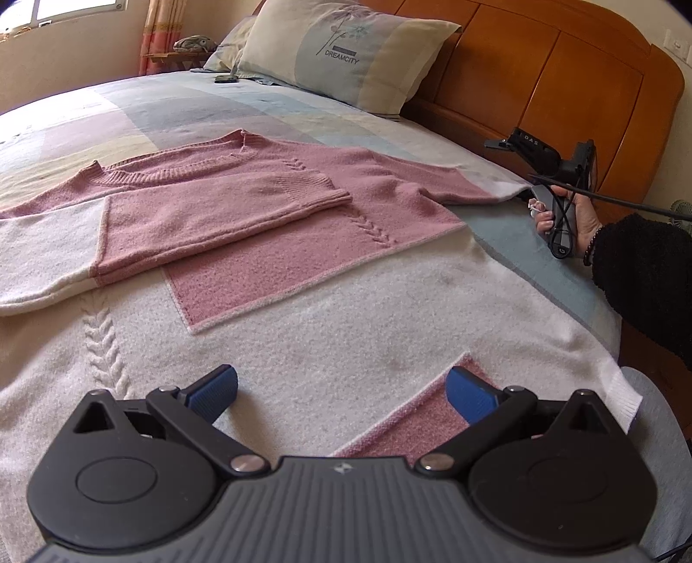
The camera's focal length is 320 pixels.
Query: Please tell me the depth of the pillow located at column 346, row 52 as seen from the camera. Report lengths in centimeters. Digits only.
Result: 68.8
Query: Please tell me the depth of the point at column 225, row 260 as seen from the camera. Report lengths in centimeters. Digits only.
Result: 21.6
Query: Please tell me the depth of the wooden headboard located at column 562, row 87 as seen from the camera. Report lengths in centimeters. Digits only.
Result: 55.8
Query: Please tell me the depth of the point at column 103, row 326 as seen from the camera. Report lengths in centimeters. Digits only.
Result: 15.0
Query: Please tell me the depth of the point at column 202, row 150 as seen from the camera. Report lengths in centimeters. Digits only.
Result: 34.4
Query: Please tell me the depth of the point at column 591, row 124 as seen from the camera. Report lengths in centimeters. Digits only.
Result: 54.3
